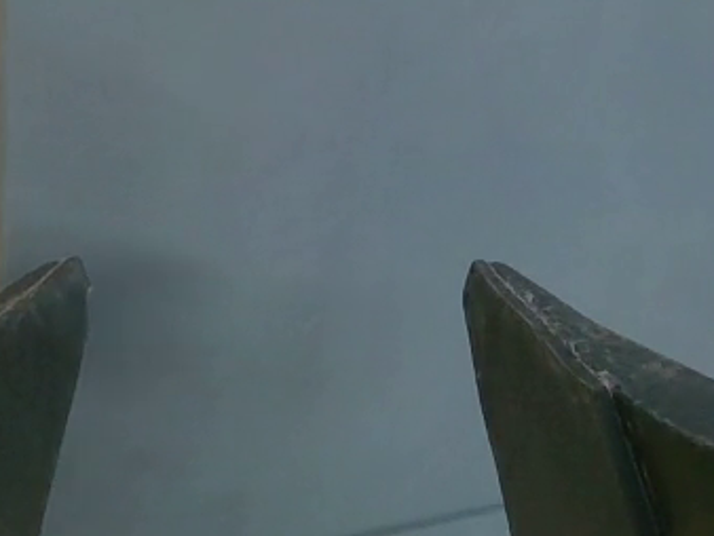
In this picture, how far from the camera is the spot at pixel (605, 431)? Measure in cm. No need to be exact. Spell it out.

nine centimetres

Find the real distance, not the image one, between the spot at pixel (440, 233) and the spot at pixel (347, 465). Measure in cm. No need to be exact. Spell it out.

seven centimetres

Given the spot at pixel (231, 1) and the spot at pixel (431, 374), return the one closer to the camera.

the spot at pixel (231, 1)

